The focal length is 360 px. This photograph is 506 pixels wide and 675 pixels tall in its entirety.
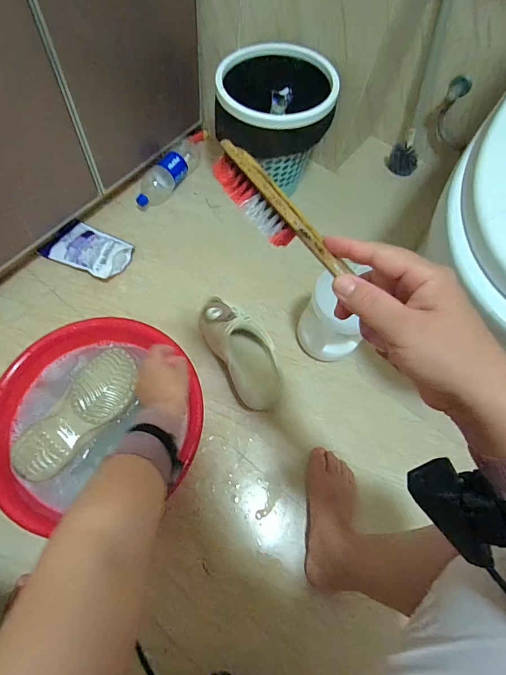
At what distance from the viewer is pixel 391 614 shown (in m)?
0.564

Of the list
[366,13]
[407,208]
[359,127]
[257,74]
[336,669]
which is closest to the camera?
[336,669]

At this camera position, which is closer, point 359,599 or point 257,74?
point 359,599

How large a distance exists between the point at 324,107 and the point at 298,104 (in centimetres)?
18.3

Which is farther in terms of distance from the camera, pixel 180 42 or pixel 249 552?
pixel 180 42

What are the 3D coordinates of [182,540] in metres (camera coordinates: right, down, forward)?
(-0.129, 0.368, 0.653)

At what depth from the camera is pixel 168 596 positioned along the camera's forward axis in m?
0.610

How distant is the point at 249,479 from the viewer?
2.337 feet

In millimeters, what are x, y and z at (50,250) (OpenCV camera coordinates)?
(-507, -217, 852)

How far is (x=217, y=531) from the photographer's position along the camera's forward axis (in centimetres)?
67.3

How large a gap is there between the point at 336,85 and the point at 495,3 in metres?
0.342

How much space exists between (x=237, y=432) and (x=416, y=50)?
993 mm

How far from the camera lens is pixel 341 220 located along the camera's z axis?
43.73 inches

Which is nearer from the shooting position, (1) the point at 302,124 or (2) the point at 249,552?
(2) the point at 249,552

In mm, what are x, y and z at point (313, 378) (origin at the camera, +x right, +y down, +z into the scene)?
(130, 89, 800)

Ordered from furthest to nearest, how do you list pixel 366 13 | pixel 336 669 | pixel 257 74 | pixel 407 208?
pixel 407 208
pixel 257 74
pixel 366 13
pixel 336 669

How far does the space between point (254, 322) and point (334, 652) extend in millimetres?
603

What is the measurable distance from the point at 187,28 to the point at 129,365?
0.787m

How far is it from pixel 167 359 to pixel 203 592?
41.6cm

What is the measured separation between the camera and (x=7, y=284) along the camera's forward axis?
82.1cm

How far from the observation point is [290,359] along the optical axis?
82.2 cm

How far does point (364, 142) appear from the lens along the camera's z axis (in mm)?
1011

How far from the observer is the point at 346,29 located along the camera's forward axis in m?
0.757
